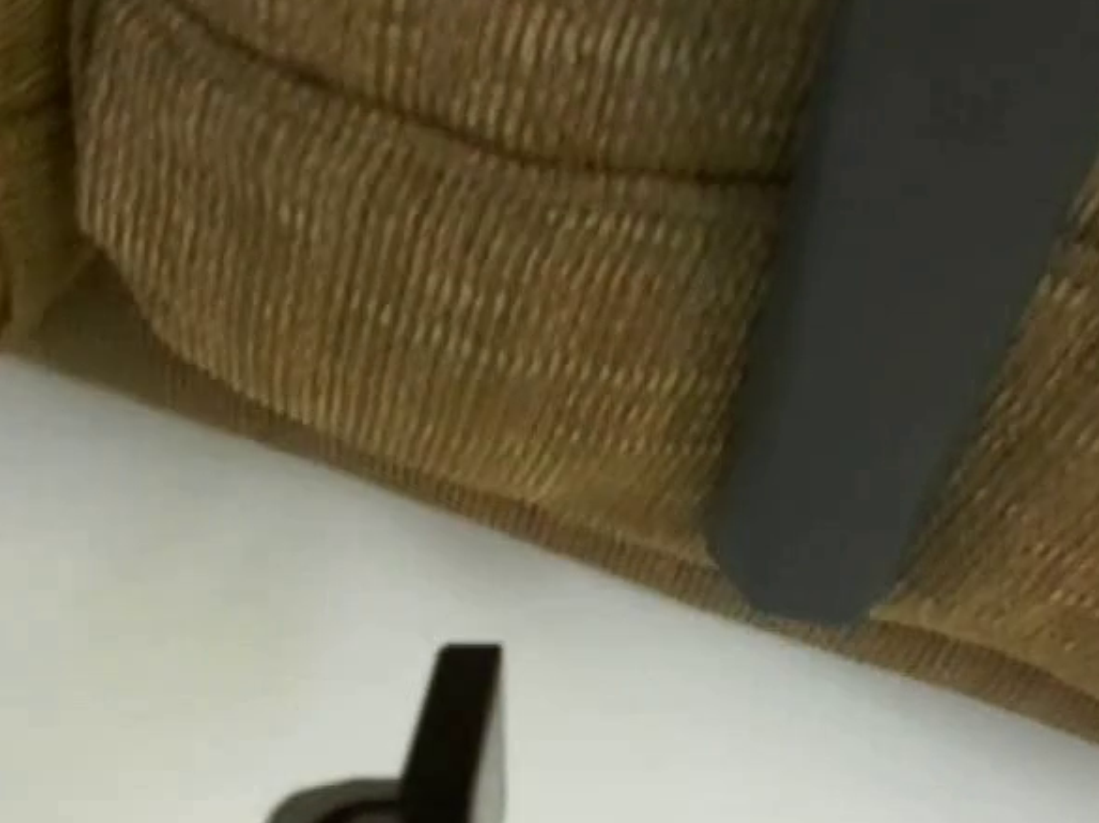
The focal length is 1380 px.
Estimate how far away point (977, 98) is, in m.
0.21
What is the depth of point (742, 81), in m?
0.23
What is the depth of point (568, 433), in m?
0.29
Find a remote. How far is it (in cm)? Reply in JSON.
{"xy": [938, 226], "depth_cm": 22.9}
